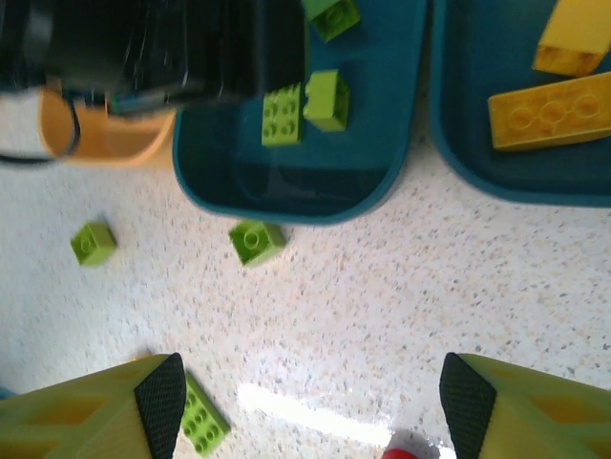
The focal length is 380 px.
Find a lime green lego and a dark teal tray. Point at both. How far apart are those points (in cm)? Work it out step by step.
Lime green lego: at (94, 244), depth ~ 36.0 cm
Dark teal tray: at (326, 181), depth ~ 28.3 cm
Difference across the image ~ 22.6 cm
Depth difference = 36.0 - 28.3 = 7.7 cm
Straight-line distance = sqrt(difference across the image**2 + depth difference**2) = sqrt(22.6**2 + 7.7**2) = 23.9 cm
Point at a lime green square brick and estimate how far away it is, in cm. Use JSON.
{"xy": [204, 426], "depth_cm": 30.4}
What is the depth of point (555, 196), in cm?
17.1
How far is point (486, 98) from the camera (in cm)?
24.3
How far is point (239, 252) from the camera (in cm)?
28.7
